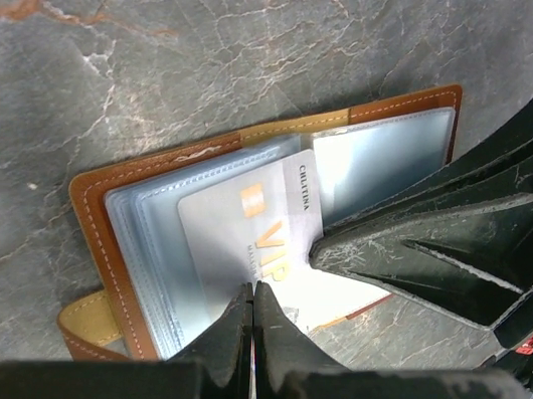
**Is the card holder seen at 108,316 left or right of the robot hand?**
left

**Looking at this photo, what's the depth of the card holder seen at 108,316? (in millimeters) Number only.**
137

